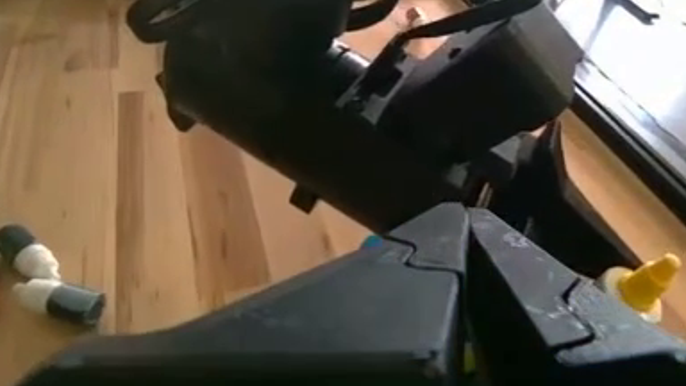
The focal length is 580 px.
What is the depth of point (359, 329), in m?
0.058
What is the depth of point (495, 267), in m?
0.080
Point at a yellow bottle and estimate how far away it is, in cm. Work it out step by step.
Pixel: (636, 286)
Endpoints: (609, 268), (666, 290)
Size in pixels = √((666 − 609)² + (290 − 268)²) = 61 px
Actual size ≈ 2.6 cm
Distance from the camera = focal length × actual size ÷ size in pixels = 580 × 2.6 ÷ 61 = 24.7 cm
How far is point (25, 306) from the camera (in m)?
0.323
